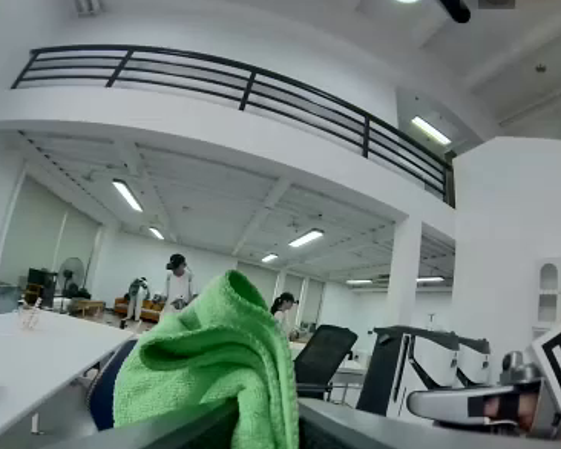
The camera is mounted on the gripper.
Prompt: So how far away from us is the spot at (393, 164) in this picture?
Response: Approximately 3.13 metres.

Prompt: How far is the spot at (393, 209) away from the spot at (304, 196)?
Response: Approximately 1.22 metres.

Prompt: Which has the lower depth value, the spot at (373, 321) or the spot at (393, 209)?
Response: Pretty sure it's the spot at (393, 209).

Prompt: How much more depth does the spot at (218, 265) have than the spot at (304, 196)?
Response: The spot at (218, 265) is farther by 2.52 metres.

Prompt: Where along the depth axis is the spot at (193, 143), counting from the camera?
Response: 2.15 metres, roughly.

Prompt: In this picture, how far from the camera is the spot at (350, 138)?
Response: About 2.91 metres.

